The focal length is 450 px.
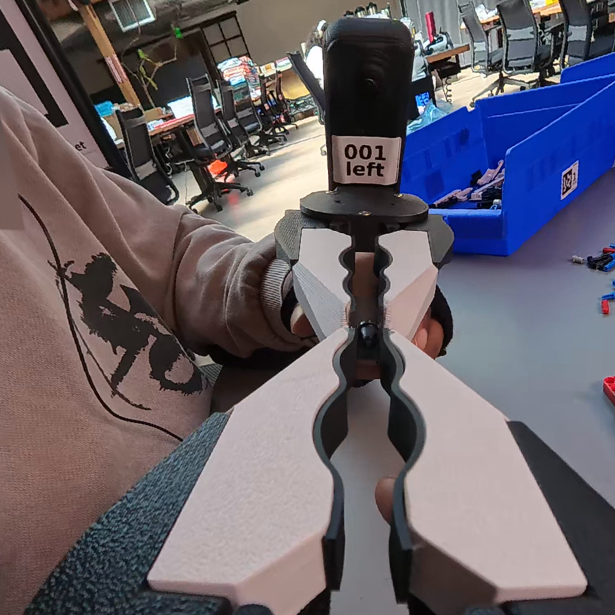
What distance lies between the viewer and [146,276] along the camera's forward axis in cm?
41.6

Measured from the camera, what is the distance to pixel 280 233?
0.771 feet

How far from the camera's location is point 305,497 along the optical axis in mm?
74

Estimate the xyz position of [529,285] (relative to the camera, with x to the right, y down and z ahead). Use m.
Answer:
(0.201, -0.019, 0.380)

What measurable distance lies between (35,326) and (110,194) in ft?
0.624

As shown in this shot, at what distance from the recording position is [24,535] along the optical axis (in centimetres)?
21.1

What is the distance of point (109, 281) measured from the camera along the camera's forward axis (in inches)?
13.99

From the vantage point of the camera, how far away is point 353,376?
128mm

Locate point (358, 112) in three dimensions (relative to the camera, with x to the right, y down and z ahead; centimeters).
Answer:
(3.1, -10.1, 25.3)

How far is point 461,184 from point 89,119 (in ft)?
1.856

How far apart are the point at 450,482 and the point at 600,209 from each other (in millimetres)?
509

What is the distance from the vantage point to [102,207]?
0.409m

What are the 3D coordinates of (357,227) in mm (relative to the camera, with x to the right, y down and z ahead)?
(29, -41, 246)

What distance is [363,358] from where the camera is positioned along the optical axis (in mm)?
145

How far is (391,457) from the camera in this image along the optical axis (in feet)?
0.865
